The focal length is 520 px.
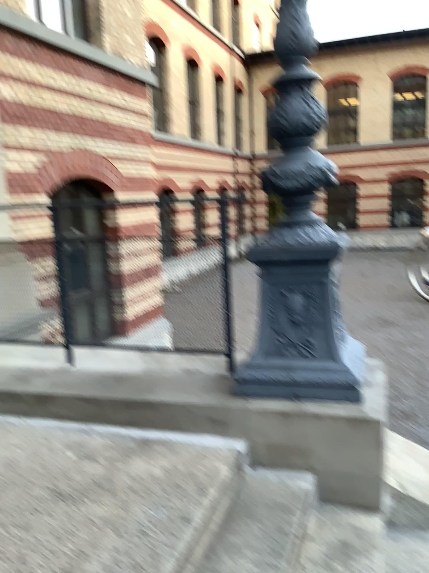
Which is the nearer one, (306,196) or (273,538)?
(273,538)

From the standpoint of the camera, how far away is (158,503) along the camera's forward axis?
2015 millimetres

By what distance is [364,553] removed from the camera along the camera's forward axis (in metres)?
2.11

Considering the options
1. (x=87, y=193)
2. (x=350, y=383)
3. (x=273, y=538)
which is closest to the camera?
(x=273, y=538)

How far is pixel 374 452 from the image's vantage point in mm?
2366

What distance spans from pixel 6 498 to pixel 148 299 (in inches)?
52.5

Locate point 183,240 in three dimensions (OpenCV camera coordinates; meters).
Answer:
(-0.17, -0.26, 2.91)

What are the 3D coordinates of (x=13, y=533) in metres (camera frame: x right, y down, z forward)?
(-0.72, 0.88, 1.87)

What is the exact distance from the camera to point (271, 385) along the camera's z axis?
8.44 ft

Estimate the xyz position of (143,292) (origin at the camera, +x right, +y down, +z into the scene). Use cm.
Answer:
(-42, 3, 308)

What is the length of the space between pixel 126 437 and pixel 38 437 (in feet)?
1.49

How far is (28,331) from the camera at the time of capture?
3379 millimetres

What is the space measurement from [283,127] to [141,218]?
3.17ft

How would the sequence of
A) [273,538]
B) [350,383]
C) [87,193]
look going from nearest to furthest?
1. [273,538]
2. [350,383]
3. [87,193]

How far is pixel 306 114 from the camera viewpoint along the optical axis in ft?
8.13

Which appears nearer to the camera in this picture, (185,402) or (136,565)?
(136,565)

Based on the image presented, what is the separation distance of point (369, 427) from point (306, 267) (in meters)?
0.80

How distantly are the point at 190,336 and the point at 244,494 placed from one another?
3.34 feet

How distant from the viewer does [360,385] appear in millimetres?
2476

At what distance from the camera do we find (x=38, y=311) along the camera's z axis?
131 inches

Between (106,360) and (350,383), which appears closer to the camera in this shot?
(350,383)

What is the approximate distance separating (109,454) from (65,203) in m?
1.51

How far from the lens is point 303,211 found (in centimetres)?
255
